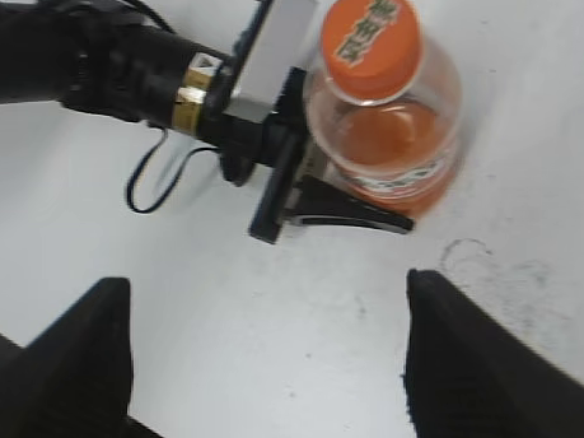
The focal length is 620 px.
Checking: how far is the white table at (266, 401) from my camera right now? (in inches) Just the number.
16.5

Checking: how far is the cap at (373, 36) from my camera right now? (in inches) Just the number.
7.0

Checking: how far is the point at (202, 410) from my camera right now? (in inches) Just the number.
16.8

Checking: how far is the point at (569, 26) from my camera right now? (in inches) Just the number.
15.4

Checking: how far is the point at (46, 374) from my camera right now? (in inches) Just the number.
3.3

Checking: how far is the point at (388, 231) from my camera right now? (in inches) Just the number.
15.5

